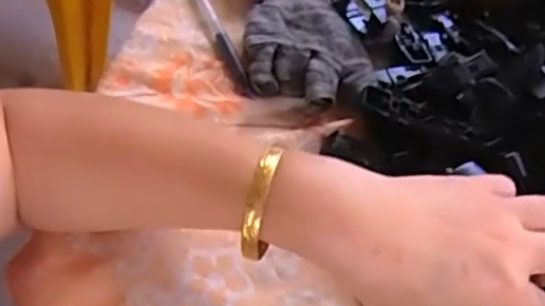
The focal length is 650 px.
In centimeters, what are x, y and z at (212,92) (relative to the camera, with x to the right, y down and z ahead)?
(-4.3, -4.3, 45.2)

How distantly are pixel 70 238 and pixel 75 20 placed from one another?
92.6 centimetres

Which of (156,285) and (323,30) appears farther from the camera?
(323,30)

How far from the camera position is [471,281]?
0.963 feet

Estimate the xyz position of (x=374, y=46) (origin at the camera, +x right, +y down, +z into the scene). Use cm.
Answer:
(7.3, -7.9, 49.4)

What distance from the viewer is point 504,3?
49.7 cm

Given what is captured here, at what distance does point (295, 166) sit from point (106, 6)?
3.197 feet

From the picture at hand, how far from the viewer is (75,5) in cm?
118.6

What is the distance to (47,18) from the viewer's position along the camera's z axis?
1506 mm

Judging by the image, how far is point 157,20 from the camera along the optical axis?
0.483 m

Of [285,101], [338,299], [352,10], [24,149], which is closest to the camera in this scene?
[24,149]

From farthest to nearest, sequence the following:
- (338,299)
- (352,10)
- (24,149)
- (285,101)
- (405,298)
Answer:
(352,10)
(285,101)
(338,299)
(24,149)
(405,298)

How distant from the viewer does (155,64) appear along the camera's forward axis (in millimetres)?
458

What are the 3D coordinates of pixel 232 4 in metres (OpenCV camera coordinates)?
(-0.033, -0.118, 0.516)

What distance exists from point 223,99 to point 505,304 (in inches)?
8.81

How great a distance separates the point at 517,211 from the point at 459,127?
0.329 ft

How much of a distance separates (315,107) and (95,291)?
0.636ft

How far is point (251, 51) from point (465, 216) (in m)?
0.202

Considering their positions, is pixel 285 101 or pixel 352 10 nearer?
pixel 285 101

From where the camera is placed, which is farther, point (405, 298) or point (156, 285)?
point (156, 285)

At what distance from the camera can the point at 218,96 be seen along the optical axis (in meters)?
0.449

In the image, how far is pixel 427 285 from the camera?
29.3 cm

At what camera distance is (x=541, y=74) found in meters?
0.408
